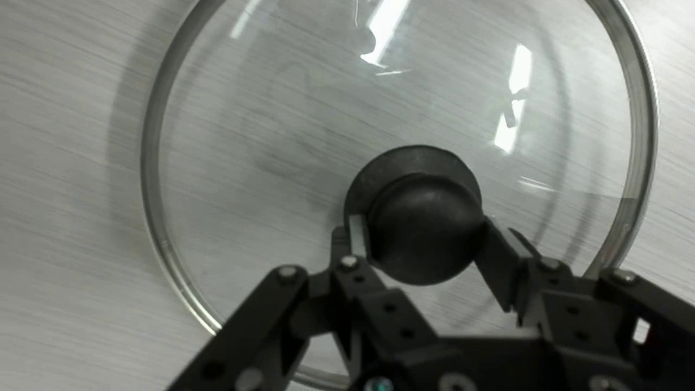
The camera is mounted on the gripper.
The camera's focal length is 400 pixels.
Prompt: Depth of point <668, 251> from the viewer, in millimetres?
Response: It's roughly 245mm from the lens.

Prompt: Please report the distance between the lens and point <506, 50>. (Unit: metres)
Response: Roughly 0.197m.

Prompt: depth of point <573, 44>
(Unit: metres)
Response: 0.198m or so.

